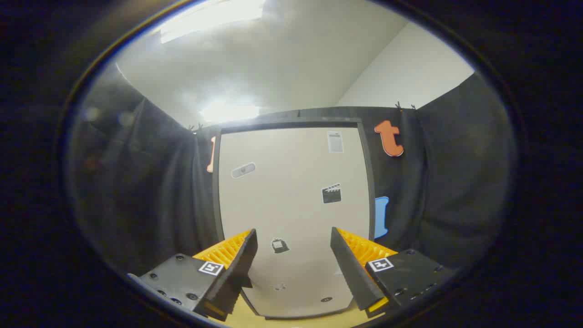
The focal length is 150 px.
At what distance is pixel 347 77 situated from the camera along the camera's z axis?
1.428 m

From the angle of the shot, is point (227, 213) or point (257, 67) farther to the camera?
point (257, 67)

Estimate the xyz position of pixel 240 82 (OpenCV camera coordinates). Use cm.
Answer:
(-68.8, -125.0, 146.8)

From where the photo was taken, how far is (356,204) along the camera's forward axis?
0.986ft

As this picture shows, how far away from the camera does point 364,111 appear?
864 millimetres

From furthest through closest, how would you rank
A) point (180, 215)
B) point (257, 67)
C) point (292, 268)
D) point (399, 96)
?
1. point (257, 67)
2. point (399, 96)
3. point (180, 215)
4. point (292, 268)

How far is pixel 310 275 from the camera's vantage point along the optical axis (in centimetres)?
26.5

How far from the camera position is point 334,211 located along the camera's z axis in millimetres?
298

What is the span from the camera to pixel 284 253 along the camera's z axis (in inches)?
10.89

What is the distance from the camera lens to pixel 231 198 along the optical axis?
298 mm

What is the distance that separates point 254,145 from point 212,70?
1714 mm

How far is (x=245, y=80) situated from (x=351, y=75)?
1.306m

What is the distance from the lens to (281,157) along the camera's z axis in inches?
12.61

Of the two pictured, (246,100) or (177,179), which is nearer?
(177,179)

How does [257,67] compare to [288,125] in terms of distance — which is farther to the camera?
[257,67]

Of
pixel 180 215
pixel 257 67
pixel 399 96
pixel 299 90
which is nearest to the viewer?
pixel 180 215

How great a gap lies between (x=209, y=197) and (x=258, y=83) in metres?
1.617

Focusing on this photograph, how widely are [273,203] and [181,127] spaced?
3.402 ft

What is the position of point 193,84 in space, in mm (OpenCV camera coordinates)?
(-1313, -1267, 1266)

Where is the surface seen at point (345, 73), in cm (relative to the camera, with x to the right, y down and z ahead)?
(61.1, -133.5, 136.2)

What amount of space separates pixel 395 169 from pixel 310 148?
2.399 ft

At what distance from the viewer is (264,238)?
11.11 inches

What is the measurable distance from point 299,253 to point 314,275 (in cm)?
9.0
